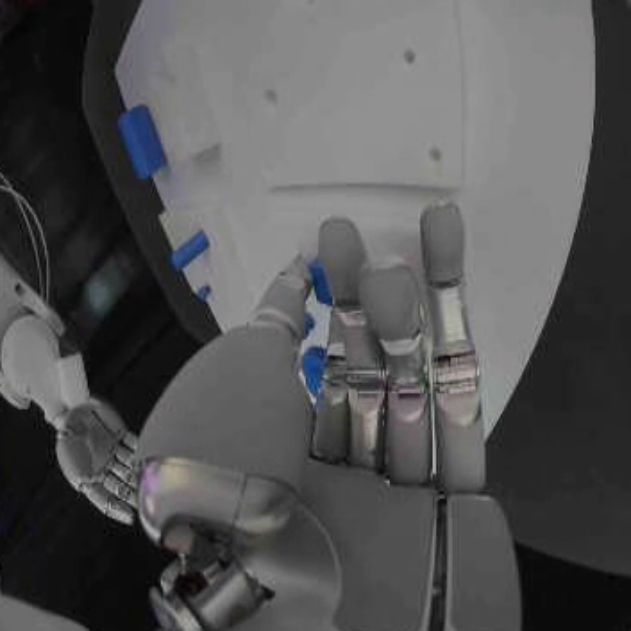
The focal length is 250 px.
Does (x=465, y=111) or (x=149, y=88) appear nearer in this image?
(x=465, y=111)

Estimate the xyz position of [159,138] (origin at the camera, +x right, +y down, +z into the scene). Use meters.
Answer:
(-0.154, -0.142, 0.190)

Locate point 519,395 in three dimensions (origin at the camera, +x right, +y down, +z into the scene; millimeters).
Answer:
(128, 40, 119)

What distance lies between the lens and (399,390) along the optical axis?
8.5 centimetres

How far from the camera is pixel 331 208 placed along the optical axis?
12.9 cm

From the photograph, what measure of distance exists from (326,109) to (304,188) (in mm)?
44

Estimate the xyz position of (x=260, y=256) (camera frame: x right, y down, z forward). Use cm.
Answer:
(-4.6, -4.0, 19.8)

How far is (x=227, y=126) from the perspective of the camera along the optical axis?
0.448ft

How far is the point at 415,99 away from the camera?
0.07m

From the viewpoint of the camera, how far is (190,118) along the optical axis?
129 millimetres

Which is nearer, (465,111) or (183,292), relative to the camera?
(465,111)

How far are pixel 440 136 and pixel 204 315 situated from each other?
0.44 m

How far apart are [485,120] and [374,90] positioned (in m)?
0.04

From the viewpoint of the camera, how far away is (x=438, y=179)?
0.272ft

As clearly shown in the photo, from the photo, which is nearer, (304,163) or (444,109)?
(444,109)

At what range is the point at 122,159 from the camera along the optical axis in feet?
0.99

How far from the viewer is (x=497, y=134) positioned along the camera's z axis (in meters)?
0.07

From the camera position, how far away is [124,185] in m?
0.36

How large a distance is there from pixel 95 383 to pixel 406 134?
1.54 m

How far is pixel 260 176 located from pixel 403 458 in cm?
14.9

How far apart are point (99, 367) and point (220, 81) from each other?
1466 millimetres

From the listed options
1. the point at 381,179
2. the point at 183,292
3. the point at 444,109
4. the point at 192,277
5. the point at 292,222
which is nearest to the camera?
the point at 444,109

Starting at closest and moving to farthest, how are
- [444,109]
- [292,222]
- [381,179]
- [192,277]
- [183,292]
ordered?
[444,109] → [381,179] → [292,222] → [192,277] → [183,292]
